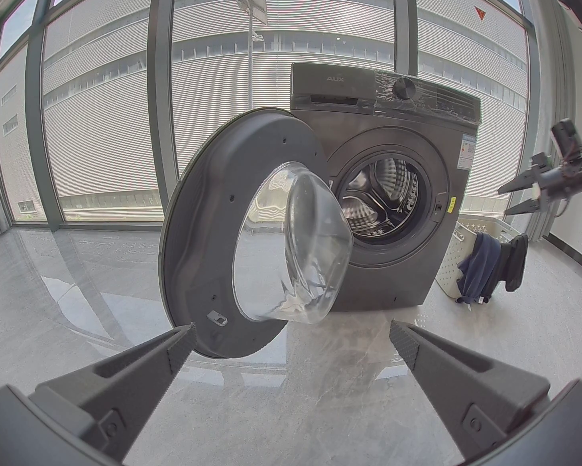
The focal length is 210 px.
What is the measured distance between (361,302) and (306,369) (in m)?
0.324

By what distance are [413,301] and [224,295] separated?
81.3 cm

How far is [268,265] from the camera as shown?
27.8 cm

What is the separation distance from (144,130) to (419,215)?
1.575m

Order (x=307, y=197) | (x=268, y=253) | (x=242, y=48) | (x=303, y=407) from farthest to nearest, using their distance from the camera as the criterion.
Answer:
(x=242, y=48), (x=303, y=407), (x=307, y=197), (x=268, y=253)

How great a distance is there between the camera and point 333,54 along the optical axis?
0.937 m

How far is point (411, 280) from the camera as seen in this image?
713mm

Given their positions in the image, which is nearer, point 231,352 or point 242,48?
point 231,352

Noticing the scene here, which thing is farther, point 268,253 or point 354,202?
point 354,202

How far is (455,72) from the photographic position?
93.1 centimetres

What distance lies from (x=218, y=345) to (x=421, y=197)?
2.197 feet

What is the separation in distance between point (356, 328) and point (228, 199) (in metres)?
0.719

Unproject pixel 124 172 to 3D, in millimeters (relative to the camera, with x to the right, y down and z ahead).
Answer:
(-1214, -426, 1221)

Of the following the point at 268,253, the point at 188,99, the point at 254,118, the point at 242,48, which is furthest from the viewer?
the point at 188,99

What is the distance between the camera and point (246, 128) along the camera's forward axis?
0.727ft

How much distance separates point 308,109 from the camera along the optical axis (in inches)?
18.20

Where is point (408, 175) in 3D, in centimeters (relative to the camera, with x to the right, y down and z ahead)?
(36.4, -17.5, 57.7)

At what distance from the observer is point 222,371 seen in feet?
1.846

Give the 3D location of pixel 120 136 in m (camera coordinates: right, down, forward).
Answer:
(-1.176, -0.652, 1.087)

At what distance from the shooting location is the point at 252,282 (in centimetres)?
27.8

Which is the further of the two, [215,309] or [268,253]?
[268,253]

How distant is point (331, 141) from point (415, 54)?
1021 millimetres

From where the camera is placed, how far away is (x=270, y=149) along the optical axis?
0.261 meters
